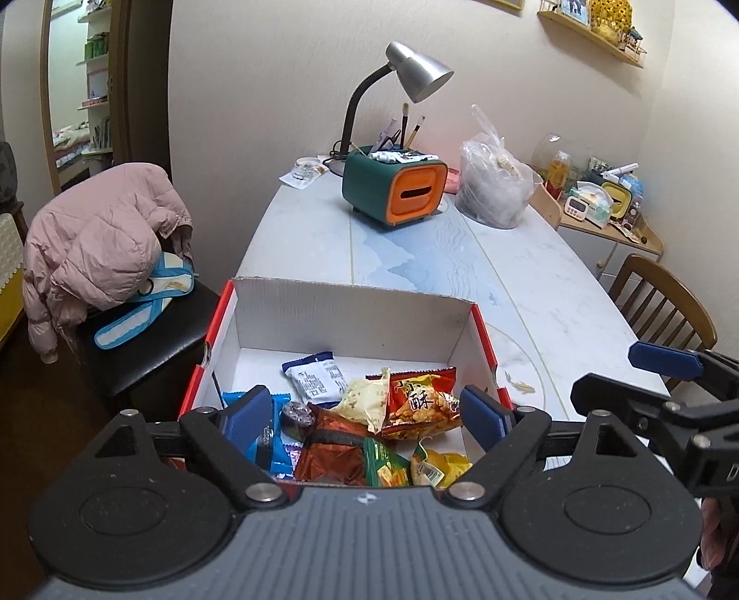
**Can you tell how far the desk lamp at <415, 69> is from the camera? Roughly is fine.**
Around 69 cm.

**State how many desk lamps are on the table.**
One

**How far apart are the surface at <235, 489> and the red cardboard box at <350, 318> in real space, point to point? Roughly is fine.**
Around 34 cm.

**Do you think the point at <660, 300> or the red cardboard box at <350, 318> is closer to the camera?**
The red cardboard box.

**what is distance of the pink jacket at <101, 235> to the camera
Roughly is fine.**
Around 67 cm.

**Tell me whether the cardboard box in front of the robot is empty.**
No, it holds several packages.

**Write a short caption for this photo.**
Robot arms by a table with an open box of packaged snacks

